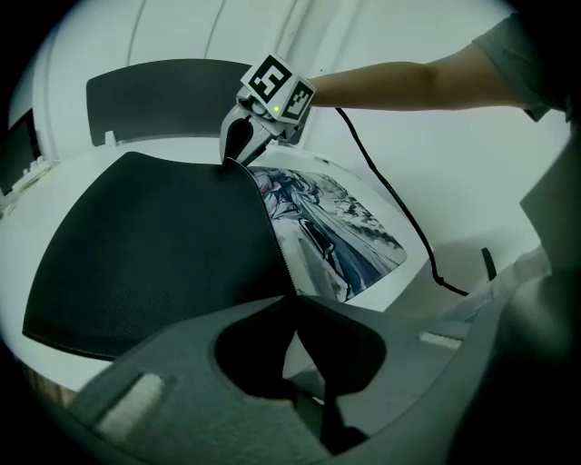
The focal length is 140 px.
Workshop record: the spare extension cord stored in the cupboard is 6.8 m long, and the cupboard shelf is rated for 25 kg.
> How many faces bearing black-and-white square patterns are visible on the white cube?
Two.
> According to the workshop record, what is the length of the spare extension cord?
The spare extension cord is recorded as being 6.8 m long.
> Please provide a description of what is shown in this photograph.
A person's arm extends from the right toward a gripper bearing black-and-white square markers, while a large black sheet and an illustrated sheet lie on a white table and a second gripper appears in the foreground.
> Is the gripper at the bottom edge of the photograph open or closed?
Closed.
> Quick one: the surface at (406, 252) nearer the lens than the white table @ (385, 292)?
nope
